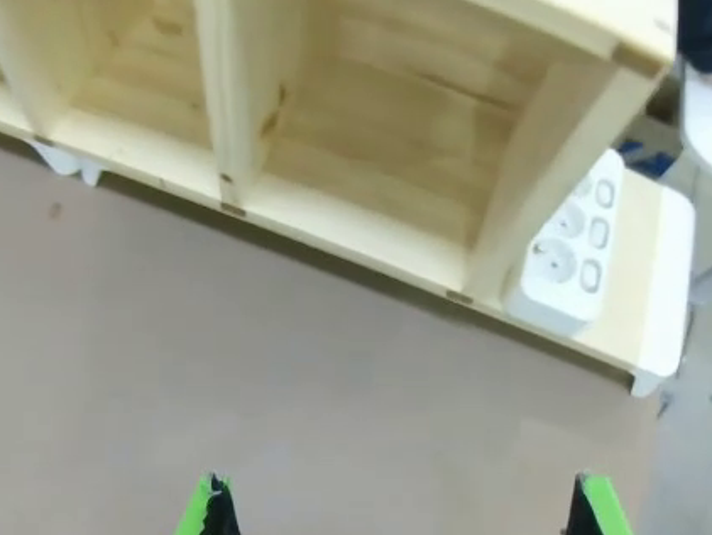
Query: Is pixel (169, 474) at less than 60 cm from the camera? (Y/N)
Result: Y
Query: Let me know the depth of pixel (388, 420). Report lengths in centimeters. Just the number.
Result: 48
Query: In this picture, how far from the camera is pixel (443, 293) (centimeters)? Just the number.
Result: 46
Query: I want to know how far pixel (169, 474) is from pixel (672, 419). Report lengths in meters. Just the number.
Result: 1.44
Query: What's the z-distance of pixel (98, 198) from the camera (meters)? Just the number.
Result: 0.53
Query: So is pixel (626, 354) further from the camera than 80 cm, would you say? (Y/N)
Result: N
